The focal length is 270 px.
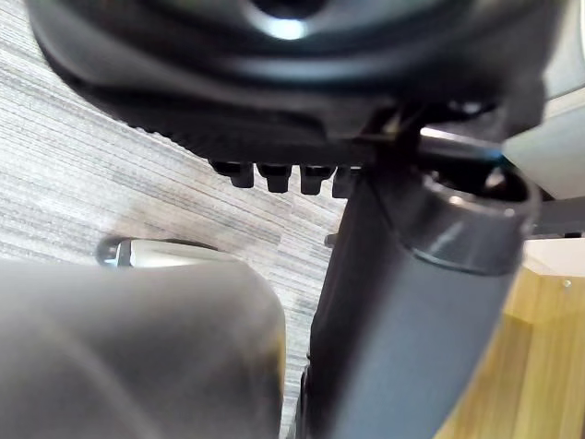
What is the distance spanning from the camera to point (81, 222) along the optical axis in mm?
445

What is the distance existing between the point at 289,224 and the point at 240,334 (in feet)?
1.38

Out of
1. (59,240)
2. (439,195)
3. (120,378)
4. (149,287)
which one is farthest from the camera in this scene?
(59,240)

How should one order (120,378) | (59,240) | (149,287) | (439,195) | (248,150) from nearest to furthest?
(439,195) < (248,150) < (120,378) < (149,287) < (59,240)

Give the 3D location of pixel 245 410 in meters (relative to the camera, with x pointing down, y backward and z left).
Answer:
(0.076, -0.106, 0.019)

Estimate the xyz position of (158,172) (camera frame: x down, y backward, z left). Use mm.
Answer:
(-79, -484, 228)

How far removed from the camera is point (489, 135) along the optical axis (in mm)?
47

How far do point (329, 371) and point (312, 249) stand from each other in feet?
1.74

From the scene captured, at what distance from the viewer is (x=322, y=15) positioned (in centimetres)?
4.0

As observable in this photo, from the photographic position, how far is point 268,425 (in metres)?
0.11

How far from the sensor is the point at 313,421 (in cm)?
6.4

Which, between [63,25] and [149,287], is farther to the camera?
[149,287]

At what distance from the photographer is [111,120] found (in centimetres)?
46.7

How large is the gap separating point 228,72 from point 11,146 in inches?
21.96

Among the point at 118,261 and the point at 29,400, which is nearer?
the point at 29,400

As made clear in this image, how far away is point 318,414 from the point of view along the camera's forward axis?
2.43 inches

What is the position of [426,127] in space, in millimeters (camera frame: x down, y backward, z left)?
(-16, -48, -23)

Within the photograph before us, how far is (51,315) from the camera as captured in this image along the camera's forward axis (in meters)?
0.11

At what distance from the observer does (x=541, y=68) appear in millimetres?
41

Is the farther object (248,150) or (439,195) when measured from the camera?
(248,150)

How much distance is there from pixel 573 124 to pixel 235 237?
0.66 m

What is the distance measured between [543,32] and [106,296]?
0.17m

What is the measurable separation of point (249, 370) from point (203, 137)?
0.359ft
